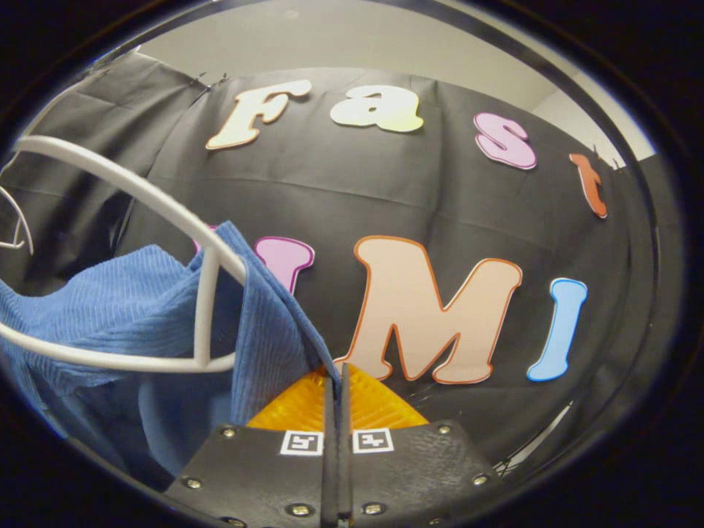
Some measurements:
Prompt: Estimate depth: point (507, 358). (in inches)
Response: Estimated at 15.5 in.

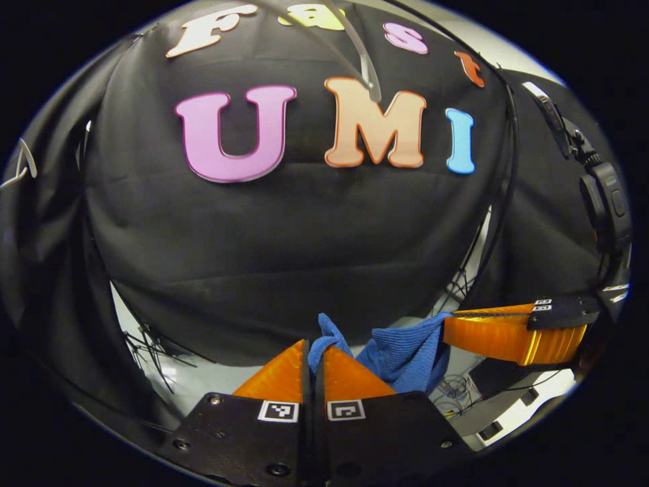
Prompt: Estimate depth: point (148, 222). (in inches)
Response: Estimated at 16.8 in.

